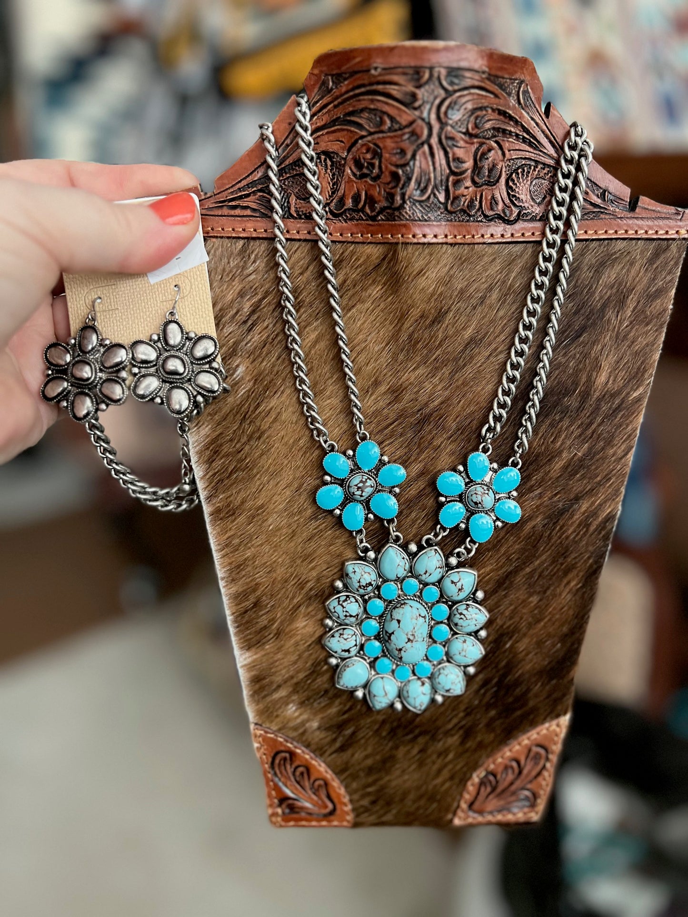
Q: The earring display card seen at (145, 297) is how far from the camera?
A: About 41.7 centimetres.
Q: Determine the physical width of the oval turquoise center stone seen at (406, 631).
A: The oval turquoise center stone seen at (406, 631): about 2.0 centimetres.
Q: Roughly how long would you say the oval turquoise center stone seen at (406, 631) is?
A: Roughly 2.9 centimetres at its longest.
